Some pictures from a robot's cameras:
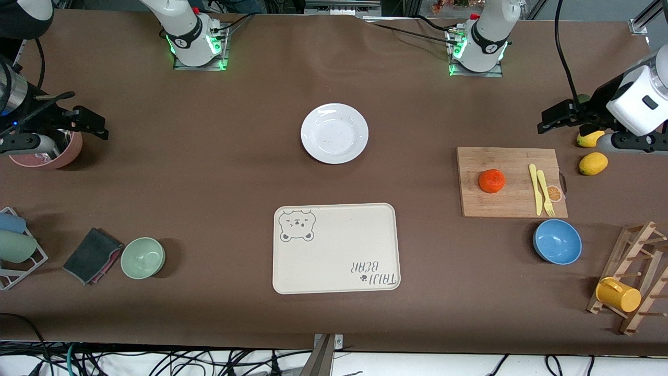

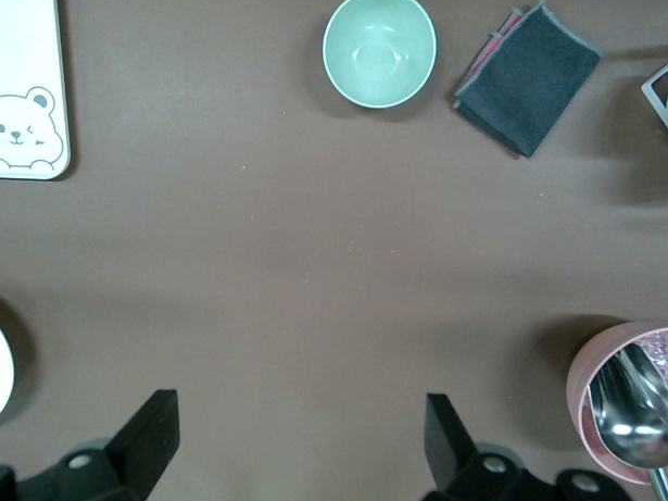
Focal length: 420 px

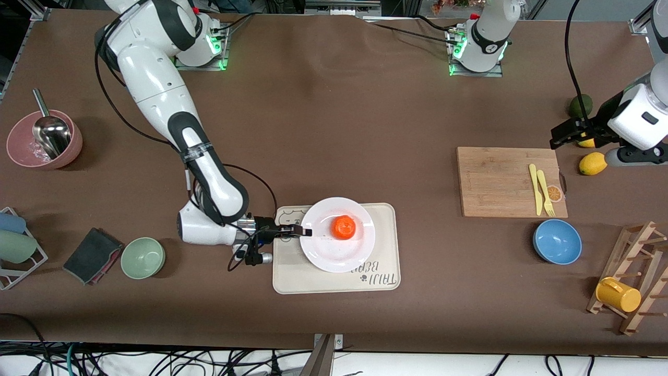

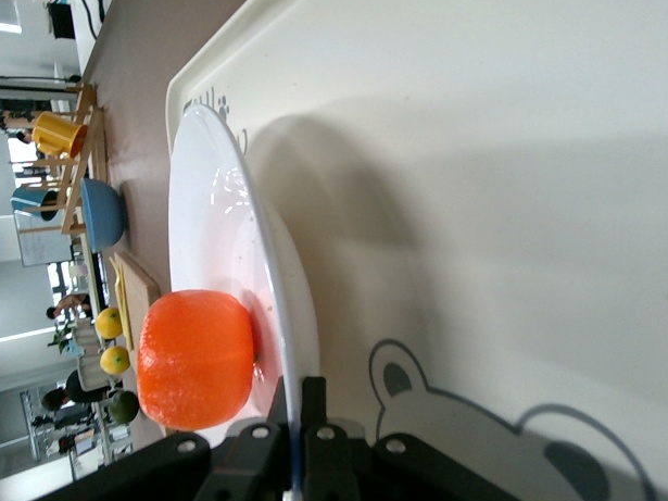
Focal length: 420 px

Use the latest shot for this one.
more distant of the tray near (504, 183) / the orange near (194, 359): the orange
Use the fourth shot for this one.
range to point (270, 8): 20.8 centimetres
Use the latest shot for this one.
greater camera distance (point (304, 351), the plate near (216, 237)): the plate near (216, 237)
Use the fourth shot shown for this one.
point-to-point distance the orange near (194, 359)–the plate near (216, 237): 8.9 centimetres
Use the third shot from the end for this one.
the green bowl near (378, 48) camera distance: 48.7 centimetres
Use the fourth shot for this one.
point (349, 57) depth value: 16.3 centimetres
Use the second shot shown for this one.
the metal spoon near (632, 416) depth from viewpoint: 50.3 centimetres
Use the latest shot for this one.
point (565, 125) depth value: 9.9 centimetres
